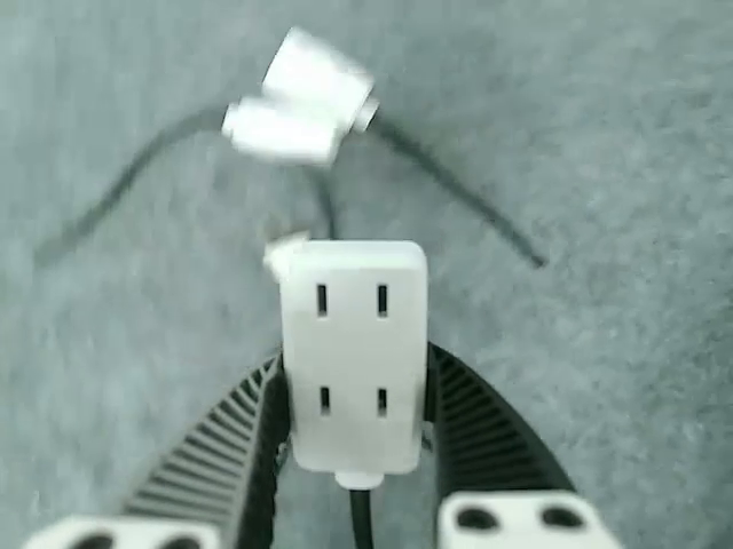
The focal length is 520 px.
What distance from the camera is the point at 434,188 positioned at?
0.275 m

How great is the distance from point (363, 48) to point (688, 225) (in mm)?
201

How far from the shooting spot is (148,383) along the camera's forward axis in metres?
0.263

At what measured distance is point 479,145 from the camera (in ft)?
0.907

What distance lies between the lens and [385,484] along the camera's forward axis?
273 mm

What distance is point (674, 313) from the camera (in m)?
0.284

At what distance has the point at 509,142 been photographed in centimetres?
27.8

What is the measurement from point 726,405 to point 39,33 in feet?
1.363

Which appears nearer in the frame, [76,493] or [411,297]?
[411,297]

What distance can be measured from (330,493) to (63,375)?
0.484 ft

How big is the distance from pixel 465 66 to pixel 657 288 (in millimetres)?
159

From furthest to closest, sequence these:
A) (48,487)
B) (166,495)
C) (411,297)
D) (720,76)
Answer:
(720,76) → (48,487) → (411,297) → (166,495)

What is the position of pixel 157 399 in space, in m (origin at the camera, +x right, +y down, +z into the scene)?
(-0.105, 0.064, 0.264)

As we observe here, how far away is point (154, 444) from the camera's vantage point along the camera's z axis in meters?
0.264

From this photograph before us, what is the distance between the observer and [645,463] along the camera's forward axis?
0.934 ft

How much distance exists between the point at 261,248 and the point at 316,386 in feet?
0.540

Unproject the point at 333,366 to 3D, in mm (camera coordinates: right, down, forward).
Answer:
(-6, 20, 111)

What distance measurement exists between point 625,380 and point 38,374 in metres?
0.306

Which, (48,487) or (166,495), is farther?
(48,487)

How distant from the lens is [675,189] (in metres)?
0.284

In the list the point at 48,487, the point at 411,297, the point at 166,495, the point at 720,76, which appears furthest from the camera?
the point at 720,76

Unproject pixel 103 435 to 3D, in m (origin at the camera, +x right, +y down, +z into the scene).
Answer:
(-0.131, 0.082, 0.262)
